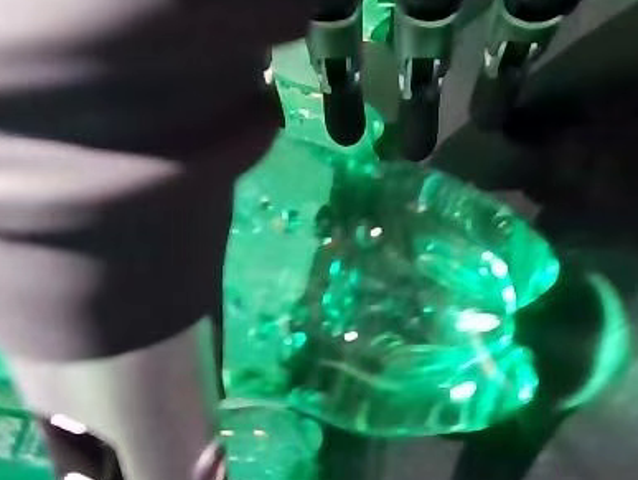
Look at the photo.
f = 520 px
Input: depth from camera for pixel (637, 88)
Answer in mm. Just the number.
Output: 125
Input: Which is closer to where the photo was taken from, pixel (605, 10) or pixel (65, 475)?
Output: pixel (65, 475)
Input: Pixel (587, 404) is how far from the camera? Answer in mm. Just the number.
Output: 120
Input: nearer the camera? pixel (633, 330) or pixel (137, 289)
Output: pixel (137, 289)
Input: What's the depth to pixel (633, 428)? Answer in mm. Just the number.
Output: 112
